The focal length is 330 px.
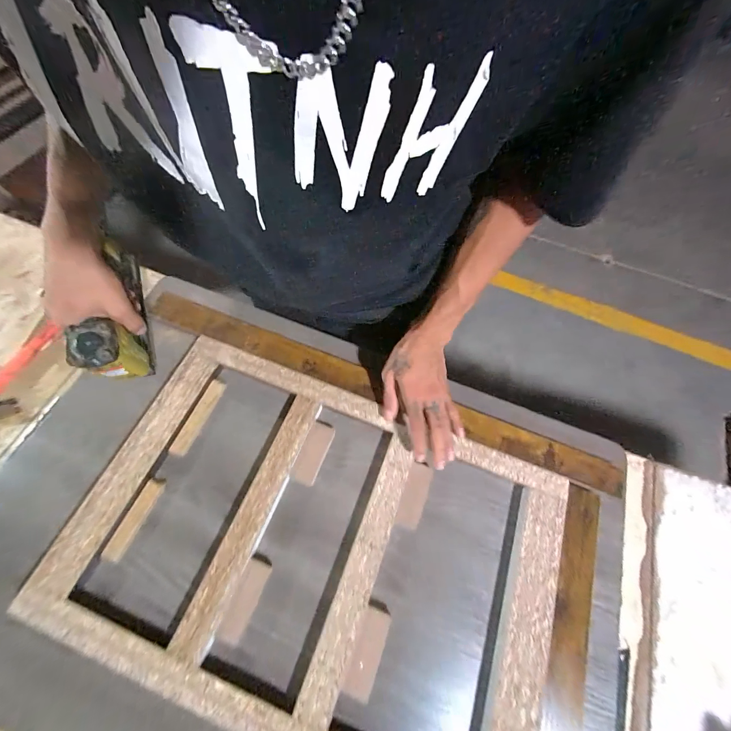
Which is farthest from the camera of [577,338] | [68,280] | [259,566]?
[577,338]

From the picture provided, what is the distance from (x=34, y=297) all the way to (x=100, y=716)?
1.957 feet

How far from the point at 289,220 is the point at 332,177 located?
5.7 cm

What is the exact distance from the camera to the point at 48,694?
13.71 inches

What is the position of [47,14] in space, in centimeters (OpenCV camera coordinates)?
(-18.1, -20.0, 18.7)

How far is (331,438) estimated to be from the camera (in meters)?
0.466

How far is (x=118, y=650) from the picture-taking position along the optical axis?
342mm

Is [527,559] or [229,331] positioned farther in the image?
[229,331]

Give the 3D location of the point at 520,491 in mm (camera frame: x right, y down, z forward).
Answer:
(206, 168, 438)

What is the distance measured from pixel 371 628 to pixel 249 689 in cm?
13.8

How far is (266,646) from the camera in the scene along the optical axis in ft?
1.206

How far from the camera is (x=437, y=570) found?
0.404 metres

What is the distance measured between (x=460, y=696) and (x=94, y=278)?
582 millimetres

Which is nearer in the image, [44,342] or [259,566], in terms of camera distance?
[259,566]

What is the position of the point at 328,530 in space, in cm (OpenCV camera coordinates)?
(-4.7, 21.1, 41.8)

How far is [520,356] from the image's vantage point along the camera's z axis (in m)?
1.285

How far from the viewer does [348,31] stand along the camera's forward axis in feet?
0.493

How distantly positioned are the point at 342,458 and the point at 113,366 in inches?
11.44

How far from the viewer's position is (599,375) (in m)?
1.157

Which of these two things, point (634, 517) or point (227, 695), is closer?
point (227, 695)

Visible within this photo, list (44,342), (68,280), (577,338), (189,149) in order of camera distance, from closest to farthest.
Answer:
(189,149) → (68,280) → (44,342) → (577,338)

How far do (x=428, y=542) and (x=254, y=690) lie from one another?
239 mm

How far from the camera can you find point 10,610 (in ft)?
1.147
